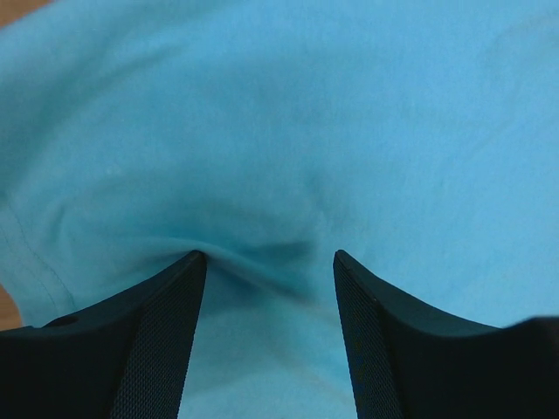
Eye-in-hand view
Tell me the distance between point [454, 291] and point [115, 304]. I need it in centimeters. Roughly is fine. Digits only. 17
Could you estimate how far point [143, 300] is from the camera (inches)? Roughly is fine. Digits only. 3
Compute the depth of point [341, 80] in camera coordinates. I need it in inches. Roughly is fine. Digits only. 6
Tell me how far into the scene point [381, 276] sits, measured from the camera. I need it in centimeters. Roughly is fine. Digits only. 18
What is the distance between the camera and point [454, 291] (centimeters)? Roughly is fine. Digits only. 19
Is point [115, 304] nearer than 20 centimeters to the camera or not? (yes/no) Yes
